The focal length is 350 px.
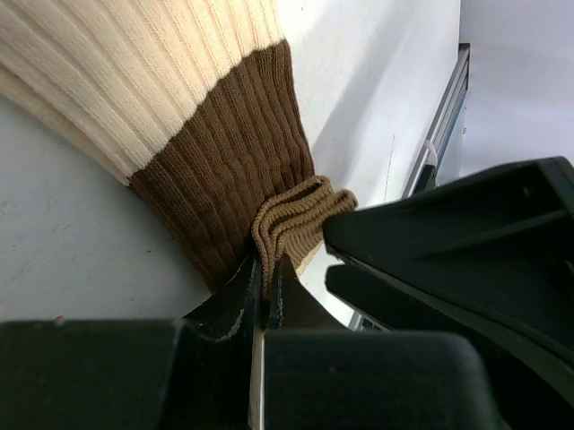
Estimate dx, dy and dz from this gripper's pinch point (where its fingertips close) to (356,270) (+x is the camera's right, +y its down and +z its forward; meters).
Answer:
(0.041, 0.009, 0.026)

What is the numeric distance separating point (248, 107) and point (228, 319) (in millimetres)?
74

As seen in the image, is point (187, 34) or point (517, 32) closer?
point (187, 34)

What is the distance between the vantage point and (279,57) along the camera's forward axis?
0.414ft

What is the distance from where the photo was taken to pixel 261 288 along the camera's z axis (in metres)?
0.10

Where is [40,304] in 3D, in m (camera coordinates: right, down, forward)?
(-0.060, 0.021, 0.084)

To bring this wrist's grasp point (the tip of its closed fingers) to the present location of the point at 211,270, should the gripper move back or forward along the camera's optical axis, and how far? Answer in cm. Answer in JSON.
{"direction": "back", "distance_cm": 2.5}

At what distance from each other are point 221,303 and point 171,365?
56mm

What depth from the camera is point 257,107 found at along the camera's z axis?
0.12m

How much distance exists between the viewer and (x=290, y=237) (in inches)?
5.67

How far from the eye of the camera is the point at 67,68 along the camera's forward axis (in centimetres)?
7.3

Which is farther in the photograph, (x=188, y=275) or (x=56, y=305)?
(x=188, y=275)

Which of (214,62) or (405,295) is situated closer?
(214,62)

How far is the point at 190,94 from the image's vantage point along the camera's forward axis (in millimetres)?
100

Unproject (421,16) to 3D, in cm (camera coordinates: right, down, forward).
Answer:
(10.9, -16.1, 27.8)

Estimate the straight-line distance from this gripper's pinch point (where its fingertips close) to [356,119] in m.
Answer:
0.12

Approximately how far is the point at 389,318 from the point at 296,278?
7.2cm

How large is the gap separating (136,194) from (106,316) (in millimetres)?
36

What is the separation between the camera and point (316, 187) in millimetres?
150

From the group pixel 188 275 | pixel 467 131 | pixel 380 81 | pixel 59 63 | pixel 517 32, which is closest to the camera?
pixel 59 63

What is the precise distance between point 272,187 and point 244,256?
0.03 meters

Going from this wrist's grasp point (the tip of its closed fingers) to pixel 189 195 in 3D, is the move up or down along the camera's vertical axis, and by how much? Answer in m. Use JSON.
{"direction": "up", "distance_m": 0.024}

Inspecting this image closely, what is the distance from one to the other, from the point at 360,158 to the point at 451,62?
0.27 m

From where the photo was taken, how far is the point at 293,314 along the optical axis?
82mm

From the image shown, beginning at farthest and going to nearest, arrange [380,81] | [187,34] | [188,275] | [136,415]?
[380,81] → [188,275] → [187,34] → [136,415]

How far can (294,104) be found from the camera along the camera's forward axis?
140 millimetres

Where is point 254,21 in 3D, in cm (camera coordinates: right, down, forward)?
(-1.0, -6.4, 11.3)
